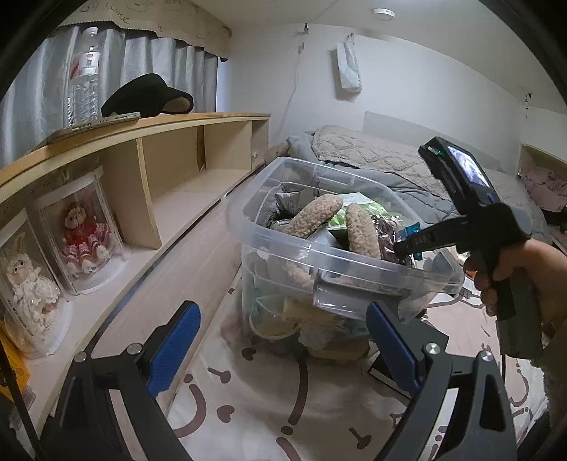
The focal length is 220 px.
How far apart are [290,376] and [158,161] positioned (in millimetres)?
786

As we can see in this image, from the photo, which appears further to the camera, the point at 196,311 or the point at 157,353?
the point at 196,311

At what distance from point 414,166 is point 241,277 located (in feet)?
2.82

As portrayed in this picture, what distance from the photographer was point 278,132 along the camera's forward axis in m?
1.20

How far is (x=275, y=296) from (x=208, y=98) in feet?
3.96

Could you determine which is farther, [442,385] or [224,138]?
[224,138]

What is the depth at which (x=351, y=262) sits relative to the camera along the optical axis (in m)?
0.16

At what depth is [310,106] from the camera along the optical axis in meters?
1.08

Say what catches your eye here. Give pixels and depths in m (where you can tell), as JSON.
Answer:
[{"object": "clear plastic bin", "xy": [354, 280]}, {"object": "black visor", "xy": [149, 95], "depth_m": 0.329}, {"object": "water bottle", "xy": [85, 74]}, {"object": "wooden shelf", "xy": [141, 134], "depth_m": 0.305}]

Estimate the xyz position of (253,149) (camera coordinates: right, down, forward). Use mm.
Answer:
(-171, -581, 1250)

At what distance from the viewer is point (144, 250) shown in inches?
16.82

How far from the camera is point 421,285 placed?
159 mm

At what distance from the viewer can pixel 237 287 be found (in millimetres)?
369

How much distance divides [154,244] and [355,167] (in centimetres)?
76.3

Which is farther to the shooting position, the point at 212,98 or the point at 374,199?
the point at 212,98

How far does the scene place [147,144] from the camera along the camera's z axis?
0.59 metres

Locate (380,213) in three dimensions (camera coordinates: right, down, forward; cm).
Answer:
(16.9, -5.1, 34.3)

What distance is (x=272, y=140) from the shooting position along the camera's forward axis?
4.035ft
